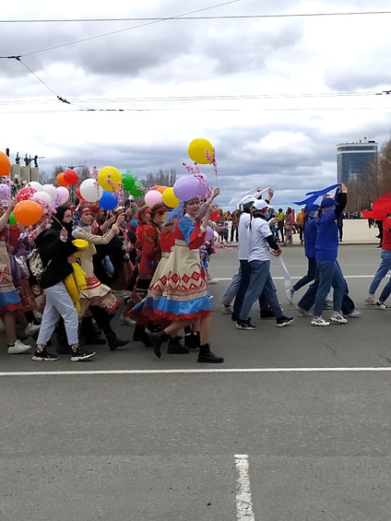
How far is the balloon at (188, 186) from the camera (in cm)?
780.1
